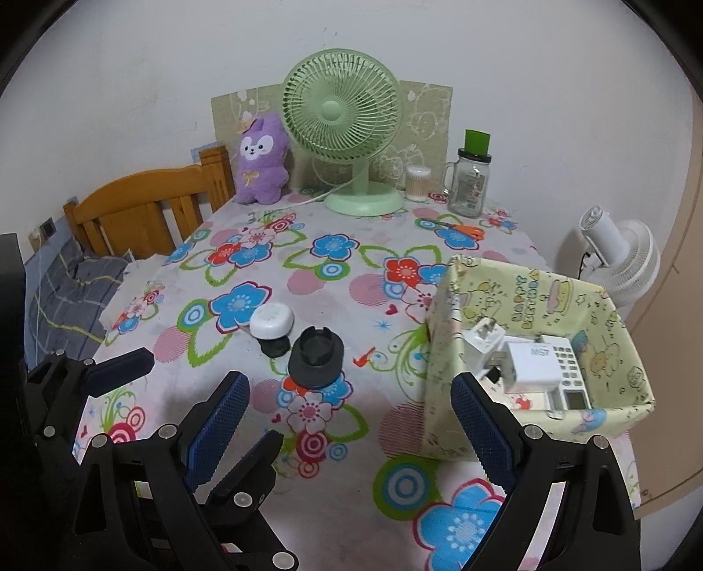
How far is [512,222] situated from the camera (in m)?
0.517

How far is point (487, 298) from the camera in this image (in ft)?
0.794

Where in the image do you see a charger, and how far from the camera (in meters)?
(532, 367), 0.197 meters

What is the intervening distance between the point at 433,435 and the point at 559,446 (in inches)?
4.42

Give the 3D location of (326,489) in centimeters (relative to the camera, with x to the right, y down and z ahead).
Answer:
(-1.8, 14.7, 17.4)

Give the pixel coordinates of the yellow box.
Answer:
[444,395]

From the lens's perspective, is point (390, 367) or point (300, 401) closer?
point (300, 401)

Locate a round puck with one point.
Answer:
[271, 322]

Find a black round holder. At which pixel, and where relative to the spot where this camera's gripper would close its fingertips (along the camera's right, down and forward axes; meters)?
(317, 358), offset (-0.033, 0.019, 0.129)

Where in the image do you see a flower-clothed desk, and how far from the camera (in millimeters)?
[308,246], 430 millimeters

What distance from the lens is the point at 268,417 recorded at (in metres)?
0.221

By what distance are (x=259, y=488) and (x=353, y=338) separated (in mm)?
210

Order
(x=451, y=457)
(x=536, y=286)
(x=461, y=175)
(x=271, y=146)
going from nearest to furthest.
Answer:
(x=451, y=457) → (x=536, y=286) → (x=461, y=175) → (x=271, y=146)

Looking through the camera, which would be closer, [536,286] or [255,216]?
[536,286]

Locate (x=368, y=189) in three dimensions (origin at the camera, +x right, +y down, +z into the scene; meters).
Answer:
(0.043, -0.249, 0.567)

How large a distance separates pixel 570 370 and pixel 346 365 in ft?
0.785

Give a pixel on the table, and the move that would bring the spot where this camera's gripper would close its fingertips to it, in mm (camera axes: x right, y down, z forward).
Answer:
(352,505), offset (1, 120, 34)

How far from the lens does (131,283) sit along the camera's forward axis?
1.556ft

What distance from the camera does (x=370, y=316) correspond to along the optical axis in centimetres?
31.2

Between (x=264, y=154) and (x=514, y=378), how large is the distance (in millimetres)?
607

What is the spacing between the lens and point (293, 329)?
0.299m

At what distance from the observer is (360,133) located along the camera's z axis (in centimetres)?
37.4

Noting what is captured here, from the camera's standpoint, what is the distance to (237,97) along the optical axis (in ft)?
1.609
